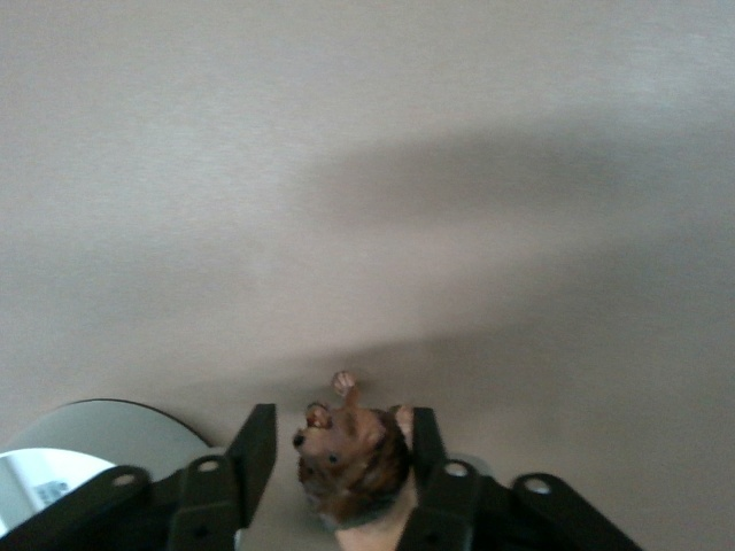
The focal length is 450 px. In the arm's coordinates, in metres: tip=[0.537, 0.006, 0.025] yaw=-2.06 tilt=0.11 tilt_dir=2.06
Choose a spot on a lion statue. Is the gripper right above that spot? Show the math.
Lion statue: at (350, 460)
Going straight down, the gripper lands at: (343, 448)
Gap right in the image ≈ 0.007 m
Gap up in the image ≈ 0.015 m (as if seen from straight overhead; perspective puts the point's pixel below the landing spot)
Image right, in the arm's axes = (cos(yaw), sin(yaw)) = (cos(-2.06), sin(-2.06)) = (-0.470, -0.883)
Image up, in the arm's axes = (-sin(yaw), cos(yaw)) = (0.883, -0.470)
Move = gap right × image right + gap up × image up = 0.007 × (-0.470, -0.883) + 0.015 × (0.883, -0.470) = (0.010, -0.013) m
Goal = tip + move = (0.537, 0.006) + (0.010, -0.013) = (0.547, -0.007) m
Length of the move = √(0.010² + (-0.013)²) = 0.016 m
Lined up (within 0.02 m)? 0.016 < 0.02, so yes
